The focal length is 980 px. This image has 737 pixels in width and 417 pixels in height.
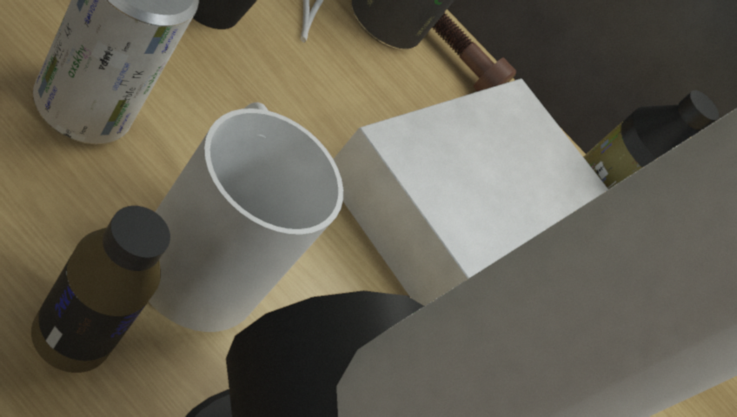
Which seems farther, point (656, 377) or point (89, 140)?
point (89, 140)

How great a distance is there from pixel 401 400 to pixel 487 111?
0.424 metres

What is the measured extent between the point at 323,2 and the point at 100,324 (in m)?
0.439

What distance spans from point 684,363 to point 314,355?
168 millimetres

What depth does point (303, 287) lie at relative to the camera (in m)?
0.659

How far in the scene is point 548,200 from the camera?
2.504 feet

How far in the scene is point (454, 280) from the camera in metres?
0.673

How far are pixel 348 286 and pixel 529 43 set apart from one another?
0.488 metres

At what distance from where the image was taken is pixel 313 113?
2.509 feet

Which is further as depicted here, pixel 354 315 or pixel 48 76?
pixel 48 76

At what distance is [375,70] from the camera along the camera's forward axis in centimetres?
83.8

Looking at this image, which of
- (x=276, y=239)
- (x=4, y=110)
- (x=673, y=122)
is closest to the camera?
(x=276, y=239)

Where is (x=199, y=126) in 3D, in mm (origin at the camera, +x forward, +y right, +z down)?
(693, -119, -58)

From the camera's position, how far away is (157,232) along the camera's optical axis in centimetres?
48.3

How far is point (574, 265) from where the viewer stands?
35.8 centimetres

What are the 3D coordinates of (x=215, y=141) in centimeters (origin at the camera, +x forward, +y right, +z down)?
(56.7, -8.8, -3.9)

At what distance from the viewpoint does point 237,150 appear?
590 millimetres
